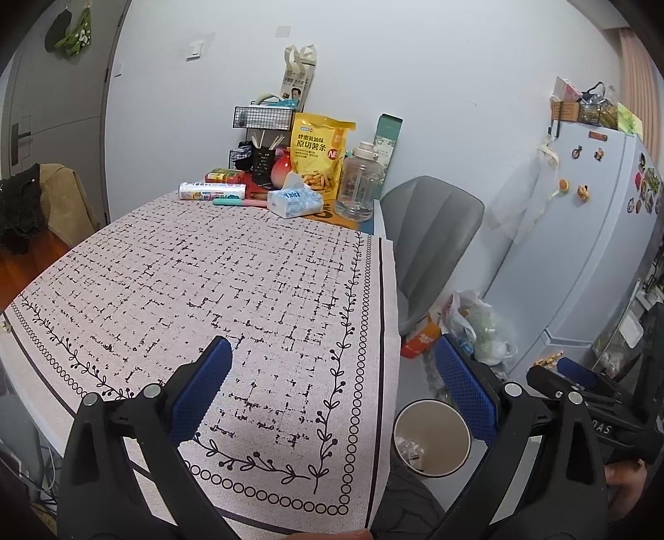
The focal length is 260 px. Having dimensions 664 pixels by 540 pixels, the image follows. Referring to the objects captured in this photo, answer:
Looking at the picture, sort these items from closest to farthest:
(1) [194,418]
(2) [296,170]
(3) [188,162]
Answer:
(1) [194,418] → (2) [296,170] → (3) [188,162]

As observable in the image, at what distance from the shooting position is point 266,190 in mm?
827

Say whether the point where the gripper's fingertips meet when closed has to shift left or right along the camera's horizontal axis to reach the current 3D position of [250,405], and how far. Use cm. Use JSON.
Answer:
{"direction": "left", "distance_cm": 8.6}

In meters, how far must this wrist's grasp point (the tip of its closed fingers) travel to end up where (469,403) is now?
0.077

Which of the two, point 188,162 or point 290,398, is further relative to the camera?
point 188,162

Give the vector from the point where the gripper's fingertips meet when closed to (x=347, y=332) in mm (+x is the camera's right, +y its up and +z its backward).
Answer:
(23, -60, -228)

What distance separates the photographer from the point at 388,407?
269 mm

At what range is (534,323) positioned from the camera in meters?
0.789

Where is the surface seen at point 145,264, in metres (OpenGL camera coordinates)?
(-0.337, 0.004, -0.375)

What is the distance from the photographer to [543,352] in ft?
2.337

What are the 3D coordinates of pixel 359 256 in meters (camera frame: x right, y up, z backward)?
(0.061, 0.022, -0.562)

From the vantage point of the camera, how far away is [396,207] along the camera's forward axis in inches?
40.65

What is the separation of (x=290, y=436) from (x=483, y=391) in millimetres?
214

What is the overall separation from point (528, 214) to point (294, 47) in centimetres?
116.9

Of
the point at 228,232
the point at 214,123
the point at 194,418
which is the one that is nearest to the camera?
the point at 194,418

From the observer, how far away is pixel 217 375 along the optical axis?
95 millimetres

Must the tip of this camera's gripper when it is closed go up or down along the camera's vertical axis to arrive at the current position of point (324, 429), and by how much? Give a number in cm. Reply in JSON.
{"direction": "down", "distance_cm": 13.5}

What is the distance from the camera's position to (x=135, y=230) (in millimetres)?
457

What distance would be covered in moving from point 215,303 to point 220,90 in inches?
44.19

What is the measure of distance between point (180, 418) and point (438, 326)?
123.7 cm

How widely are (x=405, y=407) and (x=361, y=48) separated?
1294mm

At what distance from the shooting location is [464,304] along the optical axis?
44.48 inches

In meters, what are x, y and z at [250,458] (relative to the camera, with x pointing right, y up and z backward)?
(-0.077, -0.182, -0.182)

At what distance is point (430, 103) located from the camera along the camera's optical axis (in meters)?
0.850

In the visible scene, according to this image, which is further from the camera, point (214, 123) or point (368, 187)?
point (214, 123)

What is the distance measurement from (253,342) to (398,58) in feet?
3.705

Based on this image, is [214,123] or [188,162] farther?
[188,162]
